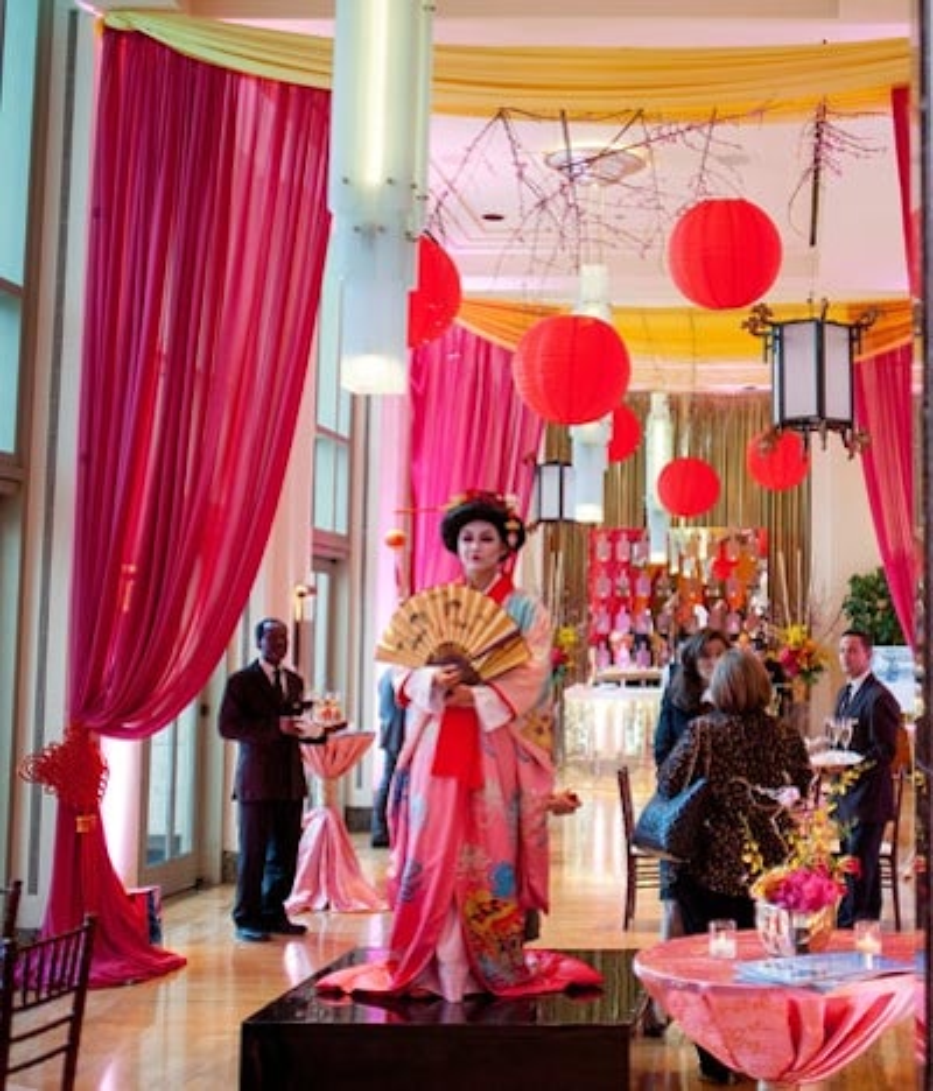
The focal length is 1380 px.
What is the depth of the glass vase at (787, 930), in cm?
360.7
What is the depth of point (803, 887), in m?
3.590
